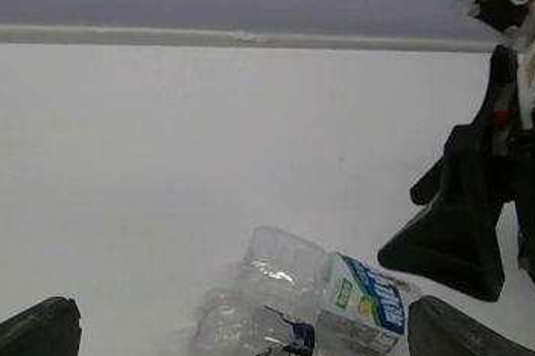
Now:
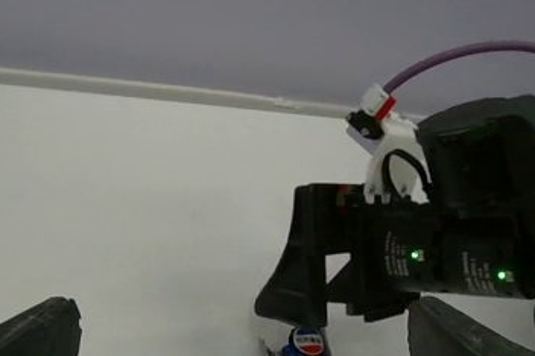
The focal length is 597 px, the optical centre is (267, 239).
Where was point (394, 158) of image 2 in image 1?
moved
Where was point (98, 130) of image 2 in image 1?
[45, 84]
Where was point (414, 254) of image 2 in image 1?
moved
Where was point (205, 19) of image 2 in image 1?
out of view
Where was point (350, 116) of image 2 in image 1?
moved
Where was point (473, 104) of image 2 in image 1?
moved
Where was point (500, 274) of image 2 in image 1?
moved
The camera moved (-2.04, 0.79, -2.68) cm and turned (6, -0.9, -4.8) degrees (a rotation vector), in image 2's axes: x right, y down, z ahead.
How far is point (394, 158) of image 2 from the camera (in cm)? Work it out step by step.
Same point in image 1: it moved, so can't triangulate
Depth by eye ~ 40.7 cm
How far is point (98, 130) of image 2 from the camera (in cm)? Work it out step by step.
Same point in image 1: (45, 84)
Lens distortion: small
Without the rotation = (45, 84) rotated by (-6, 0.9, 4.8) degrees = (71, 133)
Shift in x = 71 - 98 = -27 px
Pixels from centre = 71 - 267 = -196 px
Depth = (focal length * move right - pixels from centre * move ahead) / shift = (597 * (-2.04) - (-196) * (-2.68)) / (-27) = (-1217.88 - 525.28) / (-27) = -1743.16 / (-27) = 64.6 cm
